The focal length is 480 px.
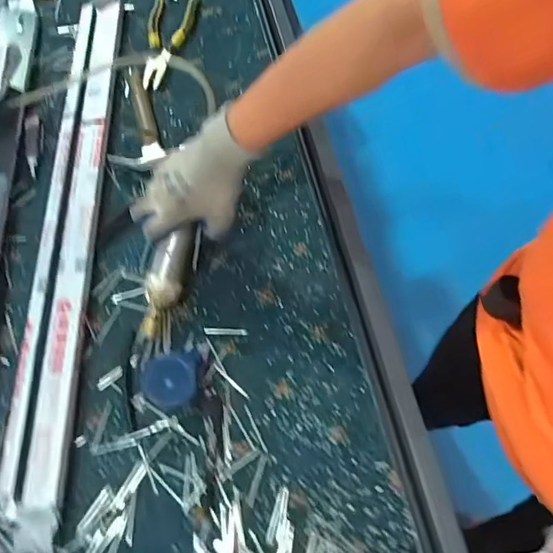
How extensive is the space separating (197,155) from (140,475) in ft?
1.15

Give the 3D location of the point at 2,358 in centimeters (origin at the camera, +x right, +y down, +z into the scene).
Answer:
(-33.1, 9.8, 57.8)

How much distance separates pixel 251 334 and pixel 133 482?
0.669 feet

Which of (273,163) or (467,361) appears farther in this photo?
(467,361)

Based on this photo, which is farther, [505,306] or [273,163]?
[273,163]

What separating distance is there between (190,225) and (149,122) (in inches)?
9.01

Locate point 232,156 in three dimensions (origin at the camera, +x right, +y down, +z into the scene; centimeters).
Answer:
(-4.5, -12.2, 47.4)

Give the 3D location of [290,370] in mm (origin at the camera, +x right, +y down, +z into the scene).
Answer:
(17, 109, 569)

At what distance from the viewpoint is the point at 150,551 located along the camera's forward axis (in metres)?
0.51

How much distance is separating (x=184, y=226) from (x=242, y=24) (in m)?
0.42

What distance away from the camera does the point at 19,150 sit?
635mm

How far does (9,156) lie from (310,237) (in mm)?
419

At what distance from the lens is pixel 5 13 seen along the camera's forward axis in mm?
721

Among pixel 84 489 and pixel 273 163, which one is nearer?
pixel 84 489

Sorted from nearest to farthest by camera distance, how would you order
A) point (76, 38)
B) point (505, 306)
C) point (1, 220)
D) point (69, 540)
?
point (505, 306)
point (69, 540)
point (1, 220)
point (76, 38)

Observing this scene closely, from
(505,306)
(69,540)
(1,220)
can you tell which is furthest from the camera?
(1,220)

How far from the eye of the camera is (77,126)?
2.113 ft

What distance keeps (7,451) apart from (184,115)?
1.565 feet

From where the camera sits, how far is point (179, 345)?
1.883ft

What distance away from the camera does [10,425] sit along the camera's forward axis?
20.97 inches

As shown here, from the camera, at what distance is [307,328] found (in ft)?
1.92

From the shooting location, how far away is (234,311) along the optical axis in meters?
0.59

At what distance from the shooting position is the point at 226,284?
1.979 ft
